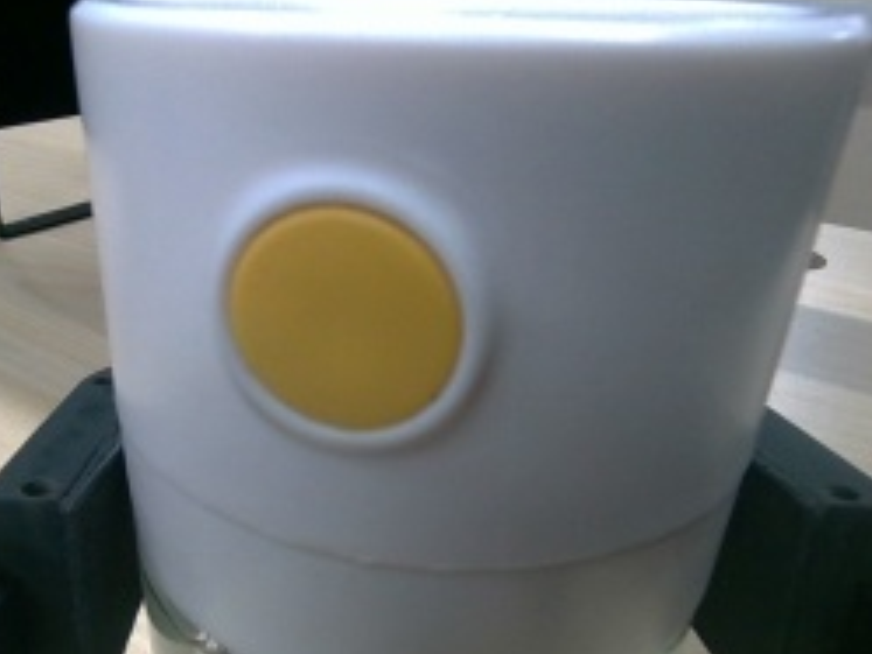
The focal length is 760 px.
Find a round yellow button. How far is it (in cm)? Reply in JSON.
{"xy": [341, 295], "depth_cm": 5.2}
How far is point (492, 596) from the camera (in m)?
0.062
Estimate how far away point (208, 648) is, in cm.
7.3
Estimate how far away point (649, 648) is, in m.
0.072
